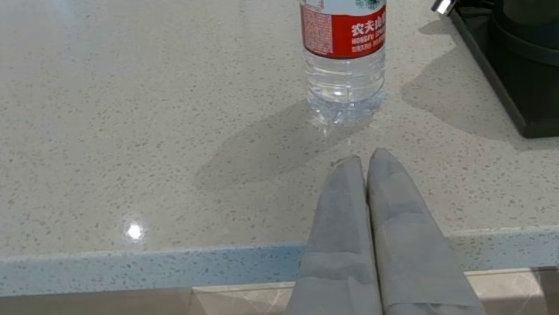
checking depth order, the spot at pixel (196, 84) or the spot at pixel (437, 111) nearer the camera? Reply in plain English.

That would be the spot at pixel (437, 111).

Distance of the spot at pixel (437, 111) relative to the spot at pixel (256, 241)? No need to be exact. Reply in plain English.

0.20 metres or so.

Find the distance between the spot at pixel (485, 150) and the camera. No need to be exact. Reply in plain English.

0.37 metres or so.

How far away from the viewer does the spot at pixel (256, 241) sit? No need to be exact. Reply in plain English.

Estimated at 0.32 metres.

